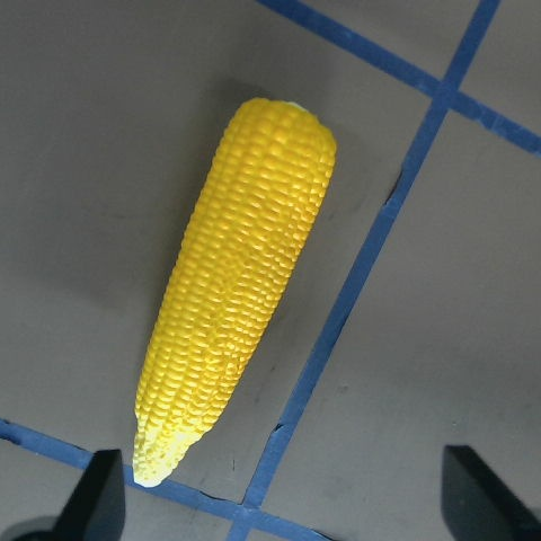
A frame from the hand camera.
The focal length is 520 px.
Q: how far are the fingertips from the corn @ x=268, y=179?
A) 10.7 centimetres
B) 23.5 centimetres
A
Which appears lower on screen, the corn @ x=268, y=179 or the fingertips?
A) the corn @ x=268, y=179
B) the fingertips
B
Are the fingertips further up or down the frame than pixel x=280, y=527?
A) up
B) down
A
